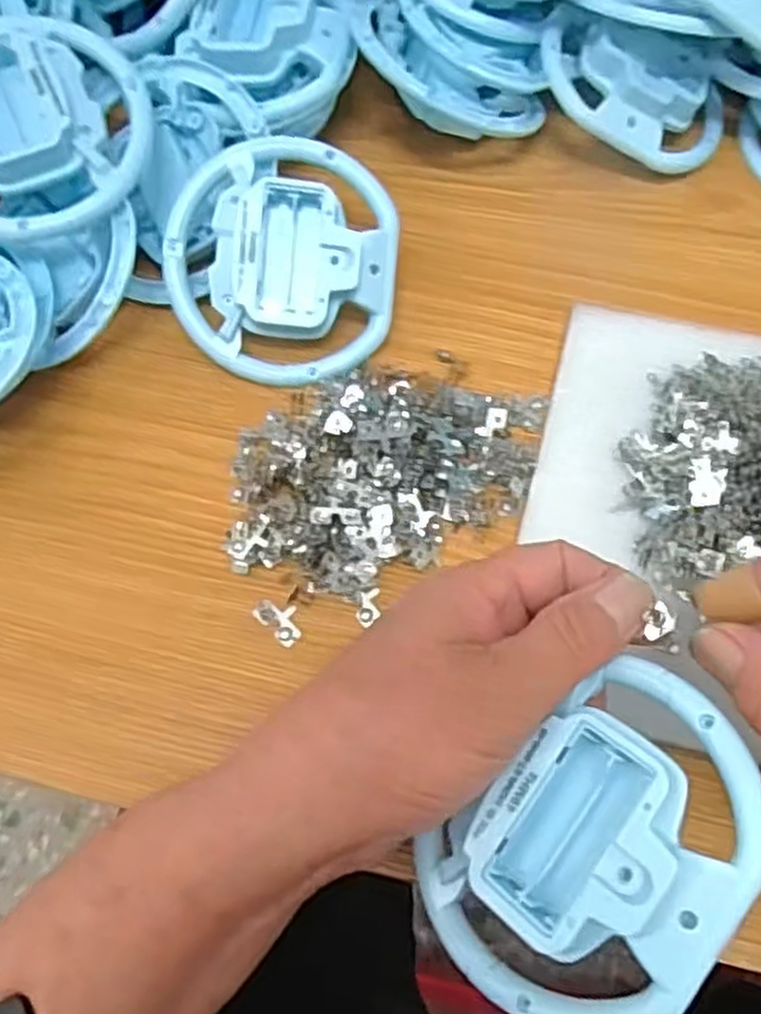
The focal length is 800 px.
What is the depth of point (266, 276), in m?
0.333
